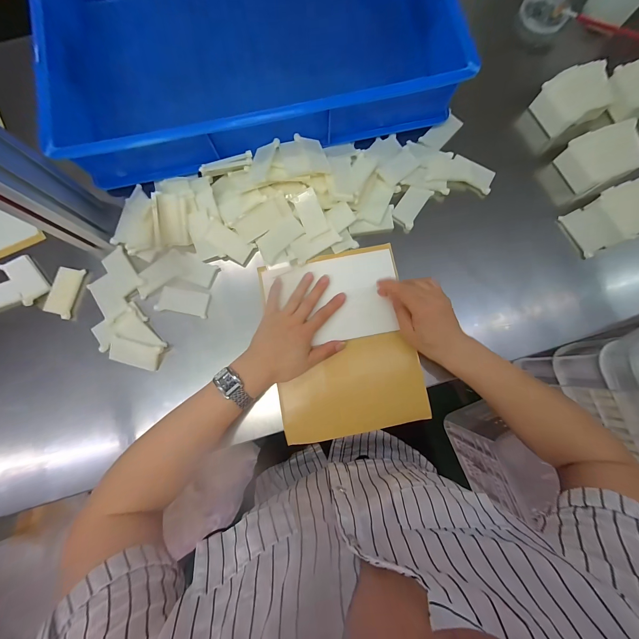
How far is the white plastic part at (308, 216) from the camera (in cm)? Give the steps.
Endpoints: (301, 192), (320, 234)
Real size ~ 6.8 cm
Size in pixels = sqrt((320 - 301)**2 + (234 - 192)**2) = 46 px
Focal length ~ 280 px
Depth = focal length * real size / size in pixels = 280 * 6.8 / 46 = 41.4 cm
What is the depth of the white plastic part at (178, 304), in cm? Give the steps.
Endpoints: (159, 297), (208, 305)
Real size ~ 7.3 cm
Size in pixels = sqrt((208 - 159)**2 + (305 - 297)**2) = 50 px
Depth = focal length * real size / size in pixels = 280 * 7.3 / 50 = 40.9 cm
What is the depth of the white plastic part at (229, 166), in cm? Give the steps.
Endpoints: (200, 173), (252, 157)
Real size ~ 8.2 cm
Size in pixels = sqrt((252 - 200)**2 + (173 - 157)**2) = 54 px
Depth = focal length * real size / size in pixels = 280 * 8.2 / 54 = 42.5 cm
